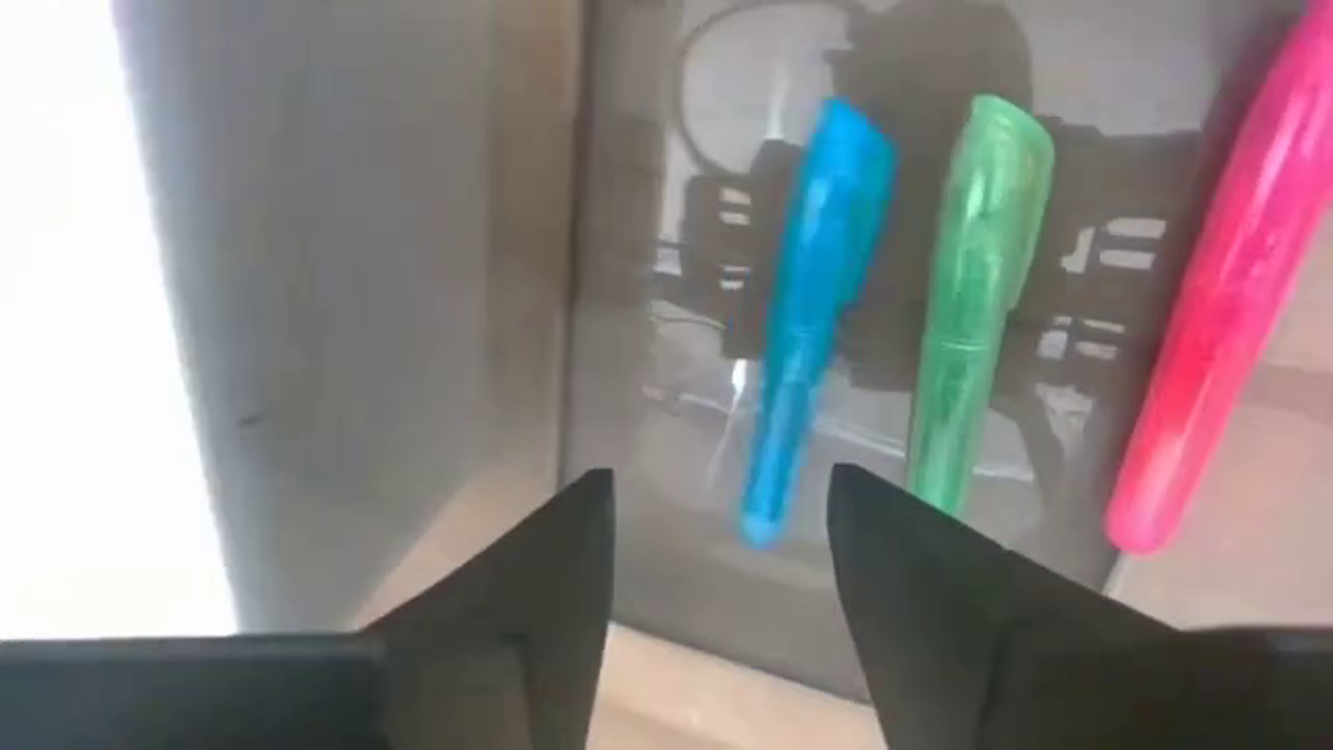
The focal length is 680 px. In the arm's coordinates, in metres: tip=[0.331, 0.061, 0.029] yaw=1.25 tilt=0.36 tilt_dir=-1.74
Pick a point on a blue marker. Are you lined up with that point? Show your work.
Blue marker: at (811, 313)
Going straight down, the gripper lands at: (766, 414)
Error right in the image: about 0.007 m
Error up in the image: about 0.023 m
Image right, in the arm's axes = (cos(yaw), sin(yaw)) = (cos(1.25), sin(1.25)) = (0.315, 0.949)
Image up, in the arm's axes = (-sin(yaw), cos(yaw)) = (-0.949, 0.315)
Move = error right * image right + error up * image up = 0.007 * (0.315, 0.949) + 0.023 * (-0.949, 0.315) = (-0.020, 0.014) m
New position = tip + move = (0.331, 0.061) + (-0.020, 0.014) = (0.311, 0.075) m
Length of the move = sqrt((-0.020)^2 + 0.014^2) = 0.024 m
Lined up (within 0.02 m)? 0.024 >= 0.02, so no
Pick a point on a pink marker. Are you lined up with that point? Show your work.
Pink marker: at (1219, 313)
Going straight down, the gripper lands at: (766, 414)
Error right in the image: about 0.068 m
Error up in the image: about 0.030 m
Image right, in the arm's axes = (cos(yaw), sin(yaw)) = (cos(1.25), sin(1.25)) = (0.315, 0.949)
Image up, in the arm's axes = (-sin(yaw), cos(yaw)) = (-0.949, 0.315)
Move = error right * image right + error up * image up = 0.068 * (0.315, 0.949) + 0.030 * (-0.949, 0.315) = (-0.007, 0.074) m
New position = tip + move = (0.331, 0.061) + (-0.007, 0.074) = (0.324, 0.135) m
Length of the move = sqrt((-0.007)^2 + 0.074^2) = 0.074 m
Lined up (within 0.02 m)? 0.074 >= 0.02, so no
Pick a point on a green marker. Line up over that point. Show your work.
Green marker: at (977, 294)
Going straight down, the gripper lands at: (766, 414)
Error right in the image: about 0.034 m
Error up in the image: about 0.029 m
Image right, in the arm's axes = (cos(yaw), sin(yaw)) = (cos(1.25), sin(1.25)) = (0.315, 0.949)
Image up, in the arm's axes = (-sin(yaw), cos(yaw)) = (-0.949, 0.315)
Move = error right * image right + error up * image up = 0.034 * (0.315, 0.949) + 0.029 * (-0.949, 0.315) = (-0.017, 0.041) m
New position = tip + move = (0.331, 0.061) + (-0.017, 0.041) = (0.314, 0.102) m
Length of the move = sqrt((-0.017)^2 + 0.041^2) = 0.044 m
Lined up before the move (within 0.02 m)? 0.044 >= 0.02, so no
